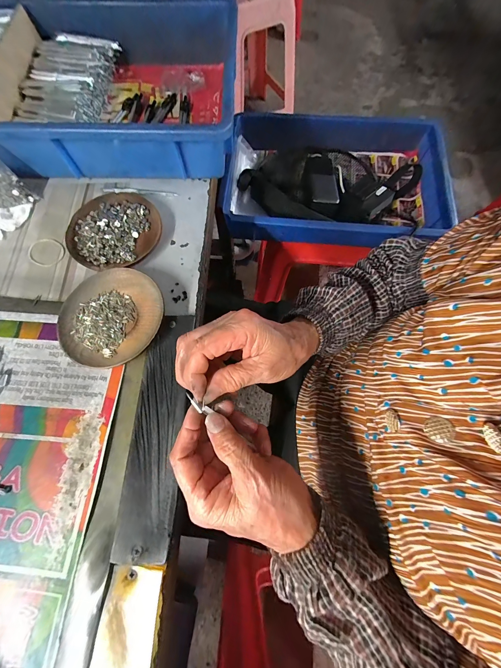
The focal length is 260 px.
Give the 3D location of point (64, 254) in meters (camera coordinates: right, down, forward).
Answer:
(-0.236, -0.101, 0.327)

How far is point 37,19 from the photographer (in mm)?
404

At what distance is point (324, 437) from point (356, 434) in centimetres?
5.6

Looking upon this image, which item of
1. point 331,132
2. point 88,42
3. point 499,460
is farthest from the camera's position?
point 331,132

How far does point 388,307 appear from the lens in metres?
0.31

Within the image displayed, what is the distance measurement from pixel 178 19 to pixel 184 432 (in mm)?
579

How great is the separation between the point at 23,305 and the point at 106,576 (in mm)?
294

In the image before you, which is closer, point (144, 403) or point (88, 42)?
point (144, 403)

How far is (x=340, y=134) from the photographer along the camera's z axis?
582 mm

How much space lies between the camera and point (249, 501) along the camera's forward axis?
17.5 centimetres

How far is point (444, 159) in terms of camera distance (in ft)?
1.69

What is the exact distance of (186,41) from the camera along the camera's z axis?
40.9 centimetres

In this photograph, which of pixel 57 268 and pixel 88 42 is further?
pixel 88 42

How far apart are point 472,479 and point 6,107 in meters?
0.65

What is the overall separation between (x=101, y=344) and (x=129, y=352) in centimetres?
3.4

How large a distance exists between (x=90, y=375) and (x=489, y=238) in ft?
1.28

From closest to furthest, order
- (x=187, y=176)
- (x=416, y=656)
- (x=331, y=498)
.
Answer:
1. (x=416, y=656)
2. (x=331, y=498)
3. (x=187, y=176)

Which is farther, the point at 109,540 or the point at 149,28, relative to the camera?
the point at 149,28

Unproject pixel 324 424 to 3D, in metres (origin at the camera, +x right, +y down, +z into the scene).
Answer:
(0.093, 0.113, 0.322)

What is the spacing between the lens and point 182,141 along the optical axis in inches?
12.03

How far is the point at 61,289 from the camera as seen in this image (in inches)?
12.30

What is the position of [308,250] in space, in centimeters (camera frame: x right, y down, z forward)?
(12.7, -18.3, 56.2)

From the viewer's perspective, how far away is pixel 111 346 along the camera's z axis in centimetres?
27.6
